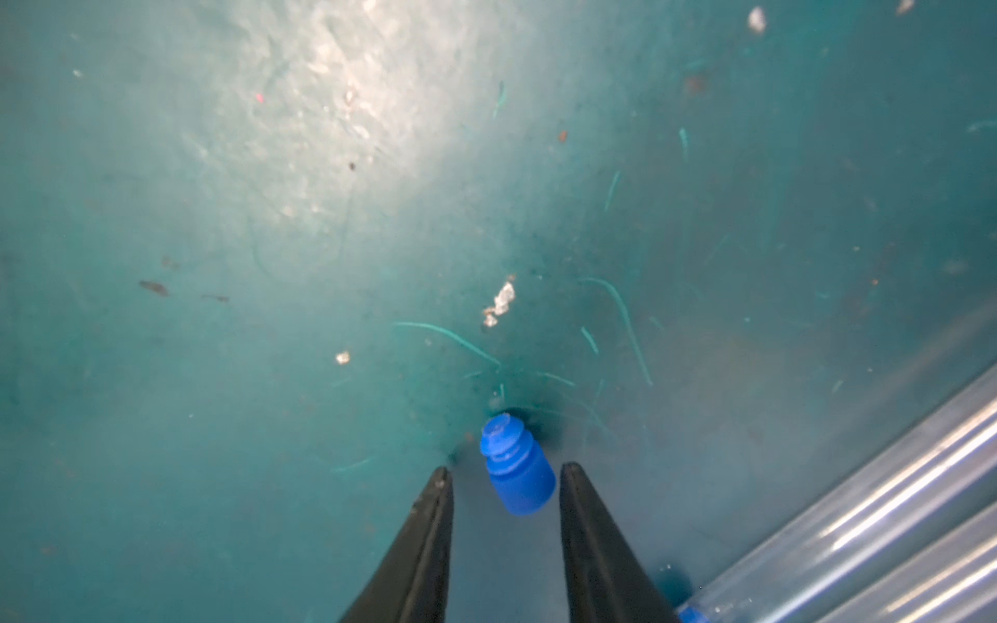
Q: Find the distance between the blue stopper at (524,478) and the camera. In centimetres, please.
A: 8.7 cm
Q: The blue stopper at (524,478) width in centimetres?
A: 1.5 cm
